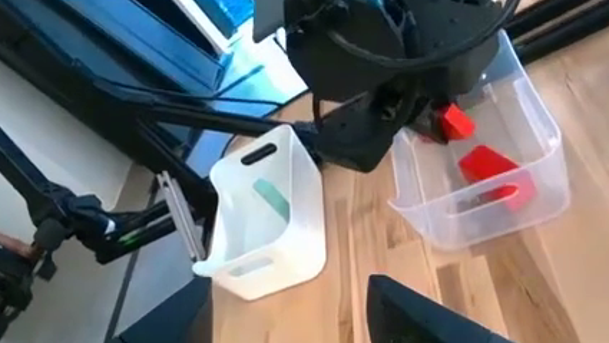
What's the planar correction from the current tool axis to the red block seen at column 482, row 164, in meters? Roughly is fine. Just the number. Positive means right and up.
[+0.20, -0.05]

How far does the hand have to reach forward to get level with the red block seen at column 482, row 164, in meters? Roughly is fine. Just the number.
0.33

